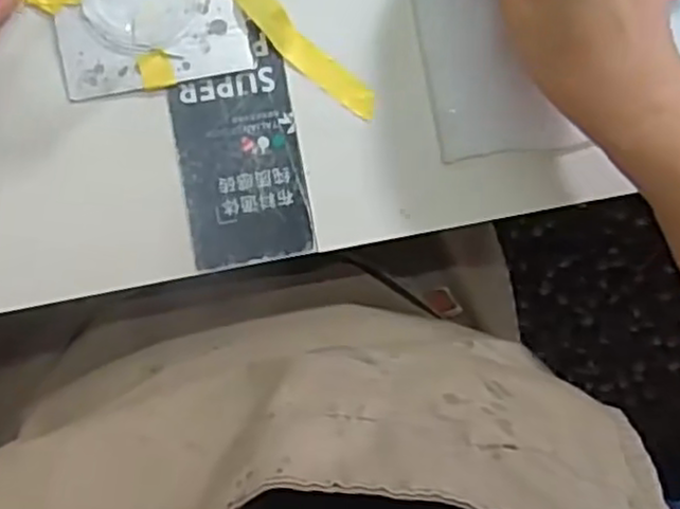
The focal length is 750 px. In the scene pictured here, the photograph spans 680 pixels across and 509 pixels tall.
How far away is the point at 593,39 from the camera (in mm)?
321

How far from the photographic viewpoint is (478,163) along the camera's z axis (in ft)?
1.272

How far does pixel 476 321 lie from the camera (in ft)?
1.725

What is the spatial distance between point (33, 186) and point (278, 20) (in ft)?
0.468

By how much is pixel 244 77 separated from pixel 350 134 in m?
0.060

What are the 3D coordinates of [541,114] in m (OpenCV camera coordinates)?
(0.098, -0.070, 0.384)

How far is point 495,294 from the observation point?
55.1 centimetres

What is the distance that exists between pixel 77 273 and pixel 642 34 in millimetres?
269

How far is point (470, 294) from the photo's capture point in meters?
0.524

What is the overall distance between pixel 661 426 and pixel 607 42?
0.905 meters

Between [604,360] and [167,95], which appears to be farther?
[604,360]

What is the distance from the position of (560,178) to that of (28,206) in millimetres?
268

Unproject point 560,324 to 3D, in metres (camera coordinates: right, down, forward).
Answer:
(0.291, 0.089, 1.084)

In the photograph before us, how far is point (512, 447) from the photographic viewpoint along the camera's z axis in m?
0.265

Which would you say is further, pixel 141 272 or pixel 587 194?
pixel 587 194

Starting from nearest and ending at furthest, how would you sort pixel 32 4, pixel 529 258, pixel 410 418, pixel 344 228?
pixel 410 418, pixel 32 4, pixel 344 228, pixel 529 258

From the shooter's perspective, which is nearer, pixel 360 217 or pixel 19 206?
pixel 19 206

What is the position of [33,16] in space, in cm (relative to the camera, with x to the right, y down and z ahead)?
(-14.4, -11.2, 32.6)

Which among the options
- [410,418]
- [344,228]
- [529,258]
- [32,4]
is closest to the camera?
[410,418]

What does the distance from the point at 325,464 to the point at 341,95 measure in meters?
0.198

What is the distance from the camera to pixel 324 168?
371 millimetres

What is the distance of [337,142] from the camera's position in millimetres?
371

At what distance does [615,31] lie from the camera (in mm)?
318
